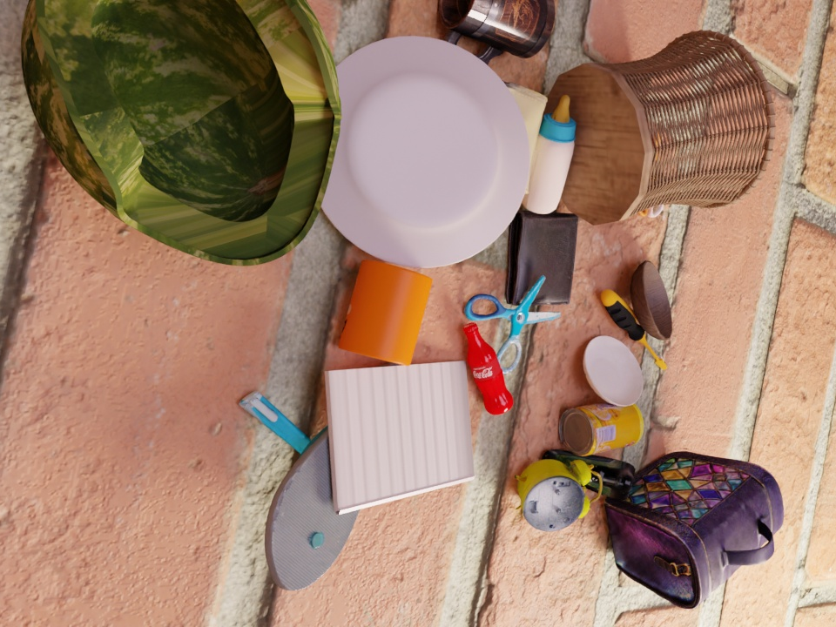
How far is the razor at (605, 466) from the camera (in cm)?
109.4
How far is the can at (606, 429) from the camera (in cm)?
109.4
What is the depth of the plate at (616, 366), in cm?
110.4
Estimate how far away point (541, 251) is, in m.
1.001
